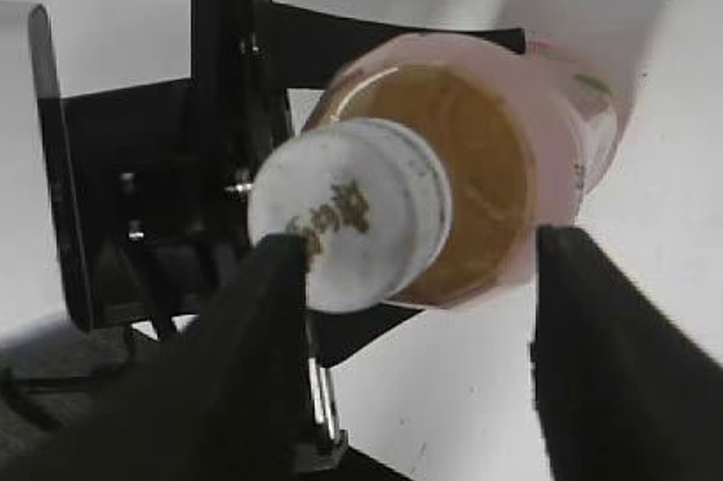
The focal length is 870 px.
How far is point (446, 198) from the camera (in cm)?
15.1
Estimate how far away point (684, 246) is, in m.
0.330
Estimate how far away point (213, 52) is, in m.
0.229
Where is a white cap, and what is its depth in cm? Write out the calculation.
Pixel: (361, 184)
Edge pixels: (295, 141), (415, 278)
Size in pixels = √((415 - 295)² + (278 - 141)²) = 182 px
Actual size ≈ 3.0 cm
Distance = focal length · actual size / size in pixels = 870 · 3.0 / 182 = 14.3 cm
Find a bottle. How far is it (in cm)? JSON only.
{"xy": [494, 144], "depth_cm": 17.1}
